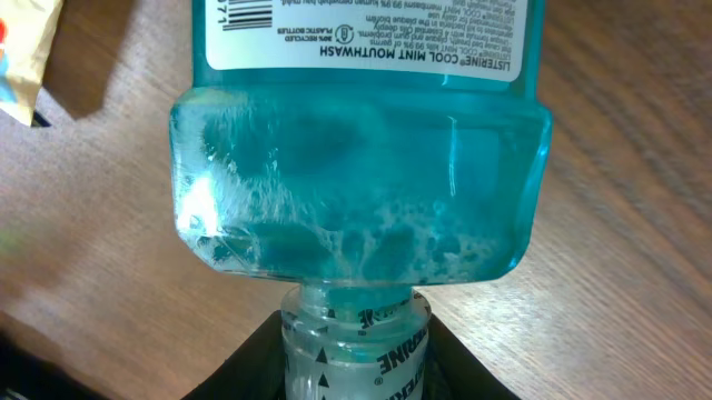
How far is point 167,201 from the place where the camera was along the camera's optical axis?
167 mm

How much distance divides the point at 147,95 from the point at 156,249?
7.9 centimetres

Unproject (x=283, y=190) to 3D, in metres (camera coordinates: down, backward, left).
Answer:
(-0.001, -0.060, 0.012)

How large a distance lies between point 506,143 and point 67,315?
276mm

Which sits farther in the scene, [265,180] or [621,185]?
[621,185]

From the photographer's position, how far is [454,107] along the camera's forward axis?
0.198ft

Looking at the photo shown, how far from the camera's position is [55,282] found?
0.698 feet

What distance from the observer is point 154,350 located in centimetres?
22.3

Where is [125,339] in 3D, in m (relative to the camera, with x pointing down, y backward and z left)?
(0.088, -0.223, 0.142)

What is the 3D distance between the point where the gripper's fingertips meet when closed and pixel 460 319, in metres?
0.083

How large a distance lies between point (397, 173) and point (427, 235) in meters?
0.012

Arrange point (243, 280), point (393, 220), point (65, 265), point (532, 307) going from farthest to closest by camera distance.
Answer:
1. point (65, 265)
2. point (243, 280)
3. point (532, 307)
4. point (393, 220)

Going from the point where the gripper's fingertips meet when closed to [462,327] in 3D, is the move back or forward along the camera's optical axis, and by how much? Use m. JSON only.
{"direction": "forward", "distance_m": 0.067}

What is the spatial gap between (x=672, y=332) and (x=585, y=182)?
7.7 centimetres

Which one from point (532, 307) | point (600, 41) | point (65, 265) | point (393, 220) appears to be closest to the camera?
point (393, 220)

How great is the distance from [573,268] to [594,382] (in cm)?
6.5

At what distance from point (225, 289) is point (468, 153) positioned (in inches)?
6.26

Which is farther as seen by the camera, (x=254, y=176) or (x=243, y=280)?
(x=243, y=280)

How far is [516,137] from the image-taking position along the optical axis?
0.207 ft

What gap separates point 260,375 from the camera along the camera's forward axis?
0.216 ft

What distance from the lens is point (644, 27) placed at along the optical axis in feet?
0.329

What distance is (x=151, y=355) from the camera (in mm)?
225

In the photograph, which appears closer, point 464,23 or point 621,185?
point 464,23

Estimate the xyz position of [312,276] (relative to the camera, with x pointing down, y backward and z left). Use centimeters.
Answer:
(1.3, -6.2, 0.7)

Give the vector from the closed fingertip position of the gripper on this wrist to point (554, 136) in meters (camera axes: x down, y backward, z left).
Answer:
(-0.056, -0.023, -0.067)

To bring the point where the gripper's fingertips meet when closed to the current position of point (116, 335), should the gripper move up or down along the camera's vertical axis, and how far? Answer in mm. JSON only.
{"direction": "down", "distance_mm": 50}

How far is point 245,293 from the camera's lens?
0.182m
